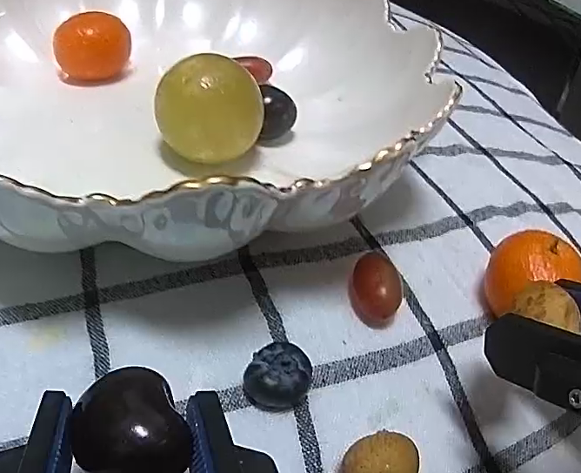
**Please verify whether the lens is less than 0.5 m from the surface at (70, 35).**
Yes

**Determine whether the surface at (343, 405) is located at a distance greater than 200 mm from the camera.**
No

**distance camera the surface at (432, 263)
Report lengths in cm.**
23.0 cm, roughly.

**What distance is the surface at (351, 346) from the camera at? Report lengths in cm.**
About 18.9 cm from the camera.

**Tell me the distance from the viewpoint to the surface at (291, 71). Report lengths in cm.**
Depth: 31.2 cm.

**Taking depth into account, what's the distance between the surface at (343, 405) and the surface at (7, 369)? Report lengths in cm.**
About 11.2 cm apart.

